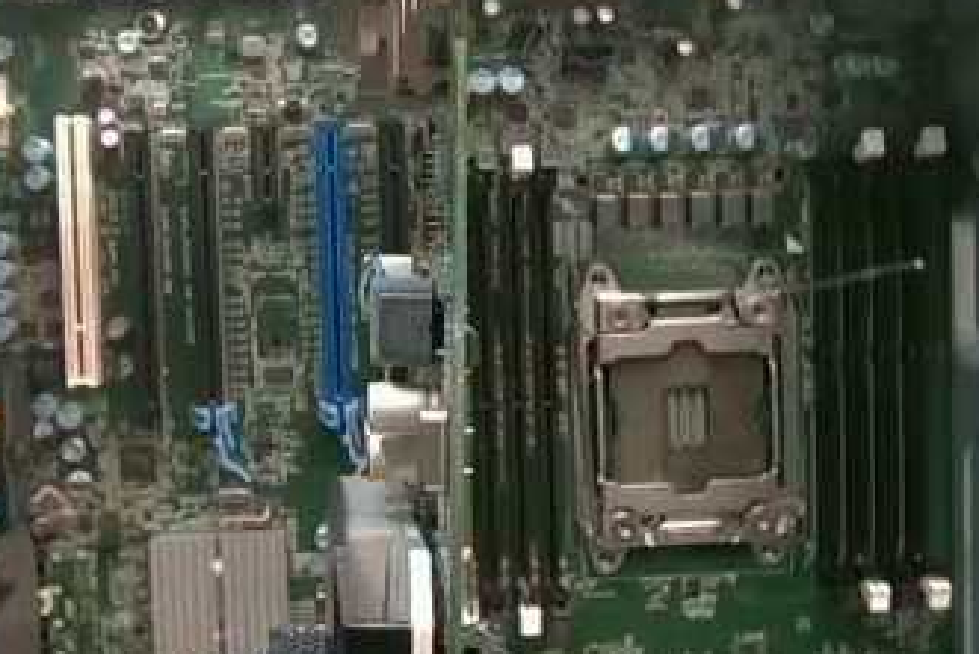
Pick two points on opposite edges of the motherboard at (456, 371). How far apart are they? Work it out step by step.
Real span ≈ 31.1 cm
Endpoints: (2, 393), (944, 349)
Apparent span = √((944 − 2)² + (393 − 349)²) = 943 px
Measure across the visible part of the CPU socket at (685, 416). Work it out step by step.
Real span ≈ 8.4 cm
Endpoints: (681, 294), (690, 545)
Apparent span = √((690 − 681)² + (545 − 294)²) = 251 px
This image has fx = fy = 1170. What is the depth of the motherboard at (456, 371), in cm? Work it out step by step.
Distance from the camera = focal length × real span / apparent span = 1170 × 31.1 / 943 = 38.6 cm
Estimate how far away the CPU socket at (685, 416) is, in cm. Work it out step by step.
Distance from the camera = focal length × real span / apparent span = 1170 × 8.4 / 251 = 39.2 cm
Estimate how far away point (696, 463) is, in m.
0.387
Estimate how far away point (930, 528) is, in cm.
39.0
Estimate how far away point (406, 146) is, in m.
0.377
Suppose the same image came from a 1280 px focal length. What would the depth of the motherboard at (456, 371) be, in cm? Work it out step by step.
Distance from the camera = focal length × real span / apparent span = 1280 × 31.1 / 943 = 42.2 cm
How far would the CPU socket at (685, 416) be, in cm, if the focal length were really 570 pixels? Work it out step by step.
Distance from the camera = focal length × real span / apparent span = 570 × 8.4 / 251 = 19.1 cm
